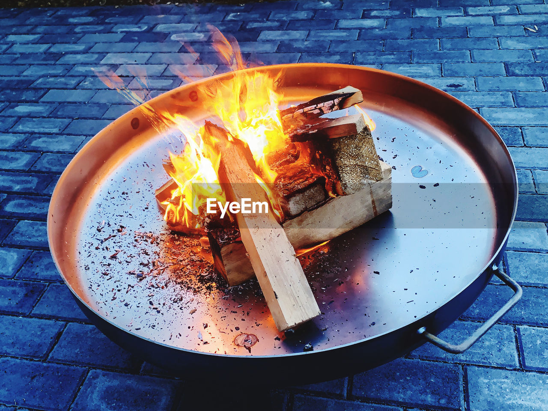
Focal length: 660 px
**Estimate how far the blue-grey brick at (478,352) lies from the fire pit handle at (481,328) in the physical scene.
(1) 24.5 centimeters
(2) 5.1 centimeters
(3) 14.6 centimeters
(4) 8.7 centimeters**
(1) 24.5 centimeters

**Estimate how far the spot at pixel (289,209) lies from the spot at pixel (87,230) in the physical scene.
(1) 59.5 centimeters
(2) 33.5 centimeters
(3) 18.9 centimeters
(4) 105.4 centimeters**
(2) 33.5 centimeters

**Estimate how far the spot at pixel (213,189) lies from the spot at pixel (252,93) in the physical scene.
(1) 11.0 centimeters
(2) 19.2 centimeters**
(2) 19.2 centimeters

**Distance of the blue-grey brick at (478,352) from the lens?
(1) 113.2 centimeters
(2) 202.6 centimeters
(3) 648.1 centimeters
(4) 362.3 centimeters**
(1) 113.2 centimeters

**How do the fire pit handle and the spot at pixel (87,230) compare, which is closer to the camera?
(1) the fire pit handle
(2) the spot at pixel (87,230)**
(1) the fire pit handle

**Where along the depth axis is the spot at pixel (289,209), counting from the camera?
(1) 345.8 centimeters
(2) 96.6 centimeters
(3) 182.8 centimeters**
(2) 96.6 centimeters

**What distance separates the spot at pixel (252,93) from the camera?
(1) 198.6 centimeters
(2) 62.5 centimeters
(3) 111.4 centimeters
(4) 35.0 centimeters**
(3) 111.4 centimeters

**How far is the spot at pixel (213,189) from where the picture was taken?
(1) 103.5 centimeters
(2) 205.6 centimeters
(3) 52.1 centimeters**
(1) 103.5 centimeters

